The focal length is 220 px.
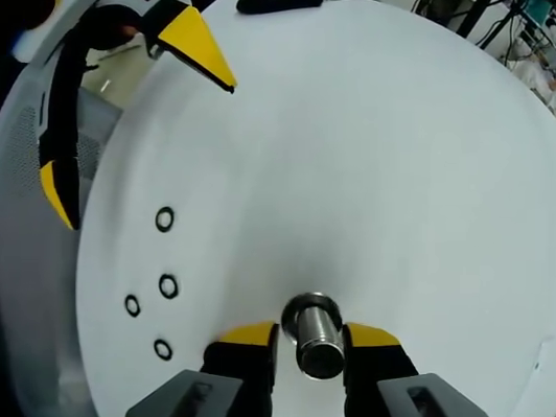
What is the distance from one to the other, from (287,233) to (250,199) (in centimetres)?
3.4

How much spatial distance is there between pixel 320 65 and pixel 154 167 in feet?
0.55

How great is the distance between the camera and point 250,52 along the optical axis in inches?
7.09

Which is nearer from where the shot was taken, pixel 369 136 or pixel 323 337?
pixel 323 337

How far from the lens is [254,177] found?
0.494ft

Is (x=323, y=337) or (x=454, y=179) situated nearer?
(x=323, y=337)

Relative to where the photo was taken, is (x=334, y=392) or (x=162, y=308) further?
(x=162, y=308)

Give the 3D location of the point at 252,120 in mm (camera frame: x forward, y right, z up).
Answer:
(161, -21, 67)

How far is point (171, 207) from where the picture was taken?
153 mm

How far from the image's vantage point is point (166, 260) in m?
0.14

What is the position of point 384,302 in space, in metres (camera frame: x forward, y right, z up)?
(0.125, 0.069, -0.062)

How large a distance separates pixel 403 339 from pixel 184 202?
0.19 m

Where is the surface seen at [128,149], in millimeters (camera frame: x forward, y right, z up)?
(171, -143, 58)

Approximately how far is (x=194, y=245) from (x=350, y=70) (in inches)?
7.61

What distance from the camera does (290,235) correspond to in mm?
140

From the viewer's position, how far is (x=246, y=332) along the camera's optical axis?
3.39 inches

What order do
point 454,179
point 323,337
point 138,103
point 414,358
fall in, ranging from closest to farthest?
point 323,337 → point 414,358 → point 454,179 → point 138,103

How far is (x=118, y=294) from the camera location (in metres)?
0.14

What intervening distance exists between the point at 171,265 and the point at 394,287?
0.512 feet

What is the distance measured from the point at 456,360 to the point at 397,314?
0.279ft

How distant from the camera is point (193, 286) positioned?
139 millimetres

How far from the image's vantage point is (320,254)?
0.14 m

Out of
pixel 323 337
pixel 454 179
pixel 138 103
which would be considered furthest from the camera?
pixel 138 103
